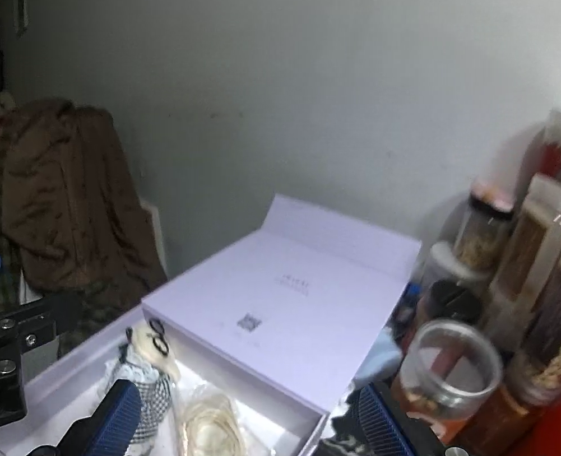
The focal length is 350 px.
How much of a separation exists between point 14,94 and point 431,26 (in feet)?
7.947

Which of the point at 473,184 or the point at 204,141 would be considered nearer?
the point at 473,184

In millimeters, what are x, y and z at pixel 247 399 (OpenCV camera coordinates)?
(-29, 156, 288)

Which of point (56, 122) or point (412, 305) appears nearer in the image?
point (412, 305)

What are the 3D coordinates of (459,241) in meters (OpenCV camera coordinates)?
(0.209, 0.008, 0.365)

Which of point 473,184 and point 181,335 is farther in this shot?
point 473,184

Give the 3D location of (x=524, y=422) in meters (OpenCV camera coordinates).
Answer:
(0.217, 0.151, 0.206)

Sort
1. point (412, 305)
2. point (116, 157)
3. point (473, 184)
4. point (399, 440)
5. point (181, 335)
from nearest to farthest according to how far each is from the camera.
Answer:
1. point (399, 440)
2. point (181, 335)
3. point (473, 184)
4. point (412, 305)
5. point (116, 157)

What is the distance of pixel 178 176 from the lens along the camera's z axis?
756 millimetres

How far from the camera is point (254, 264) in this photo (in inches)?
16.43

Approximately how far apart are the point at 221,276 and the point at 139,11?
67.9cm

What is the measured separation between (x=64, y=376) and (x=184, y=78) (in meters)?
0.582

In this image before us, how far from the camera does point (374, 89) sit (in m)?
0.420

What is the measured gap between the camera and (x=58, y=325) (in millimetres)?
126

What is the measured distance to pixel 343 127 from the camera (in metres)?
0.469

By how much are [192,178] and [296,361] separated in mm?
536

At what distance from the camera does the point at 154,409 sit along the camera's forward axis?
0.253m

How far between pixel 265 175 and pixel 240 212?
0.109m

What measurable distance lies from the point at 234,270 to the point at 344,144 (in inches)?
9.26

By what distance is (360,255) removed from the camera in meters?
0.443

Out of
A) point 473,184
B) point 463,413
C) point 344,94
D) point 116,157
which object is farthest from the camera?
point 116,157

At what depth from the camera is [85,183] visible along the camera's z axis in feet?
2.336

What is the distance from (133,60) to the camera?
0.718 metres
